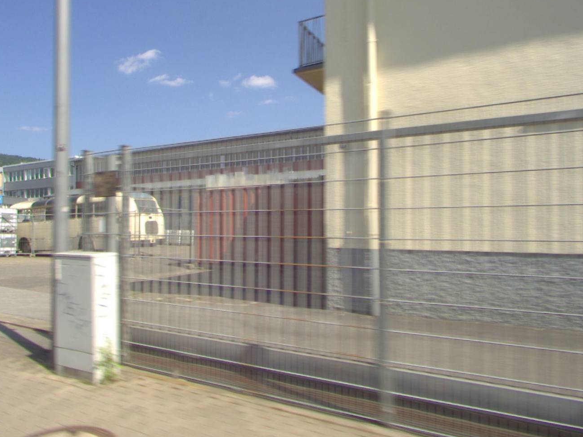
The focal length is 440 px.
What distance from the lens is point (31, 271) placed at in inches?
507

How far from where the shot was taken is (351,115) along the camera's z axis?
707 centimetres

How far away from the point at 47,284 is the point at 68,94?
7.95m

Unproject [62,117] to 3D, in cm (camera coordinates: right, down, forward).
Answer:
(-222, -95, 406)

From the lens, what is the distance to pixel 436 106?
21.5ft

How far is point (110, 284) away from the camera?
377 centimetres

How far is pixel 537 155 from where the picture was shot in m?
6.02

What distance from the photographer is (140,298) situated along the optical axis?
8.91 metres

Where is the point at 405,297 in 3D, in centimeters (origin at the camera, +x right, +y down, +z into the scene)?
(163, 111, 666)

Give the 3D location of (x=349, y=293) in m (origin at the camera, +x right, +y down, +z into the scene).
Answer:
(0.88, 1.13, 7.04)

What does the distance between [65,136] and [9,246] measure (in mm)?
19866

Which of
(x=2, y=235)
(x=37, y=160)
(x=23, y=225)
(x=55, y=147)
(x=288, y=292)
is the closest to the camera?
(x=55, y=147)

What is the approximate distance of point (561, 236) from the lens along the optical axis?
5.89 m

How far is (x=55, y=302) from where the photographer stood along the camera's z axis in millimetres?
7935

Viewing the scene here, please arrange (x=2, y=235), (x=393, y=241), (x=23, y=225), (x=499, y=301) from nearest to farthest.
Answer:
(x=393, y=241)
(x=499, y=301)
(x=2, y=235)
(x=23, y=225)

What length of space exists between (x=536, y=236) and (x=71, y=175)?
561 cm

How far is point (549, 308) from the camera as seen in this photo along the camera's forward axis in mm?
5943

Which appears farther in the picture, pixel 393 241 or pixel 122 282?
pixel 122 282

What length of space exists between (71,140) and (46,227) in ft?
63.1

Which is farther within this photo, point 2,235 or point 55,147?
point 2,235

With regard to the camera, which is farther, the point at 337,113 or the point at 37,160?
the point at 37,160

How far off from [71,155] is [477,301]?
538 cm

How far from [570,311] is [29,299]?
29.3 feet
